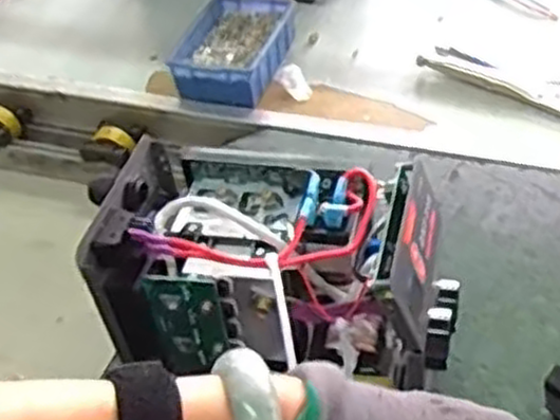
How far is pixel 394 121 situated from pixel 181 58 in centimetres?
24.0

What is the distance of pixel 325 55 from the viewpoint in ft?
2.957

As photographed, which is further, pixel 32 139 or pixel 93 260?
pixel 32 139

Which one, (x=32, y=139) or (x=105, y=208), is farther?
(x=32, y=139)

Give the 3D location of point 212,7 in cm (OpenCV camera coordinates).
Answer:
(-7.5, -23.2, 91.7)

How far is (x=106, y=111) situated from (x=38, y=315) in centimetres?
23.4

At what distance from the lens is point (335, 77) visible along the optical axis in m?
0.869

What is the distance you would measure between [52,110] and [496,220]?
1.729 ft

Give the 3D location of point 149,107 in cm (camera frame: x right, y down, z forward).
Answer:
(-14.1, -11.4, 89.5)

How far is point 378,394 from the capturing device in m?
0.319

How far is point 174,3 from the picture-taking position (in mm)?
1041

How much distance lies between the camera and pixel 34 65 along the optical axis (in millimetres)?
990

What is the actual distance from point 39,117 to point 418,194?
576 millimetres

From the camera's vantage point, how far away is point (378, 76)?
869mm

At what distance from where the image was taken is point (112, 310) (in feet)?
1.739

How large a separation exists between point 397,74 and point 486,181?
0.674 ft

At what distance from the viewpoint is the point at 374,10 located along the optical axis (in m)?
0.958

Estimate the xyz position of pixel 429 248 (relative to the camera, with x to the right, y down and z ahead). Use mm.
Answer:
(97, 24, 506)

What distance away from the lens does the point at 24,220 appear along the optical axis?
89.0 cm

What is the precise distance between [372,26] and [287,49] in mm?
111
